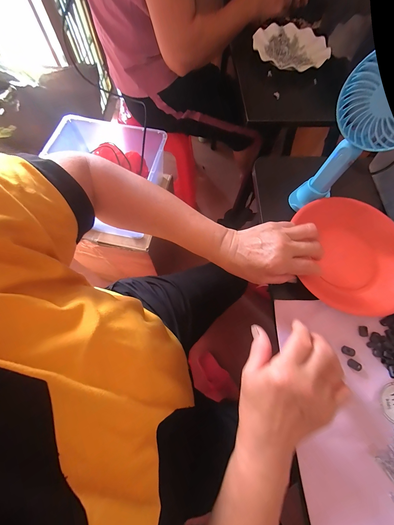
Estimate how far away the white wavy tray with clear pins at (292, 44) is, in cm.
53.8
